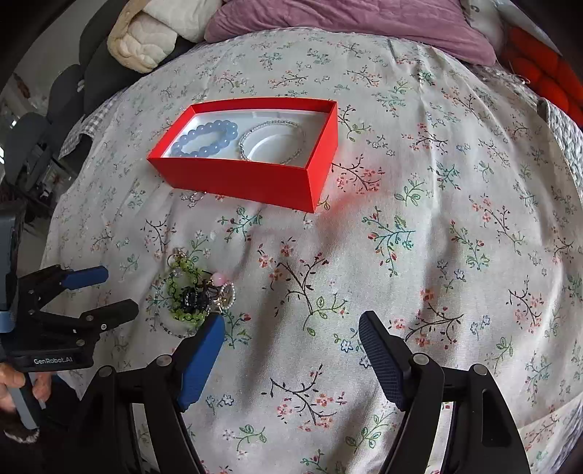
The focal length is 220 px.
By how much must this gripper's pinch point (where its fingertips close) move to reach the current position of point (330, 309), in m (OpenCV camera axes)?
(0.026, 0.002, 0.029)

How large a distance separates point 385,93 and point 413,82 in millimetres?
63

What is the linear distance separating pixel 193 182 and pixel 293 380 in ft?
0.666

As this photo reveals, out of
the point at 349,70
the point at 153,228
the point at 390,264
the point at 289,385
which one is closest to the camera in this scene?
the point at 289,385

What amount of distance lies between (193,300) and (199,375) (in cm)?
11.2

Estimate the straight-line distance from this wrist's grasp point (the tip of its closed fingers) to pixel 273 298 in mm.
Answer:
42

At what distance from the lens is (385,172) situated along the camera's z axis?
0.193m

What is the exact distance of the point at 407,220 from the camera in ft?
0.558

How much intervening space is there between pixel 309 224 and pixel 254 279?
0.212 ft

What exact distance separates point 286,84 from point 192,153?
0.192m

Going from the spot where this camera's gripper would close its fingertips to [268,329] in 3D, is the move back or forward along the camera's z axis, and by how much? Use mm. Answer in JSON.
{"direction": "forward", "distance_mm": 30}

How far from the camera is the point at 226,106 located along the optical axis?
0.204m

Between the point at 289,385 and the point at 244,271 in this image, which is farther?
the point at 244,271

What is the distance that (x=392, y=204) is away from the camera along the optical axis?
0.176m

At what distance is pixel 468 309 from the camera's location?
134 millimetres

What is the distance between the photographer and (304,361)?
14.4cm

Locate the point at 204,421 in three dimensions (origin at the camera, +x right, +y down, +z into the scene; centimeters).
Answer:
(-7.0, 13.1, 13.3)

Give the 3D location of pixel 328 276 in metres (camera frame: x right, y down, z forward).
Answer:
(0.026, 0.015, 0.164)

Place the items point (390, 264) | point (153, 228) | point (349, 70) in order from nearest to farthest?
1. point (390, 264)
2. point (153, 228)
3. point (349, 70)

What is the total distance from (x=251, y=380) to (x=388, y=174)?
0.214 meters

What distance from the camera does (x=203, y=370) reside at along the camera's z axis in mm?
81

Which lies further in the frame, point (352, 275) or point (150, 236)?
point (150, 236)

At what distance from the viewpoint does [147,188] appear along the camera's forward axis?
24.0 cm

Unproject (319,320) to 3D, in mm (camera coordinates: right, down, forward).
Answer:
(19, 45, 155)

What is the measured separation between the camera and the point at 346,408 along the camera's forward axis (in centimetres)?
12.8

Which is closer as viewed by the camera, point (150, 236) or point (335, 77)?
point (150, 236)

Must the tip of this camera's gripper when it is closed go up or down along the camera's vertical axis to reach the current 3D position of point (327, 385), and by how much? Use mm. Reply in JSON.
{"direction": "down", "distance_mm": 53}
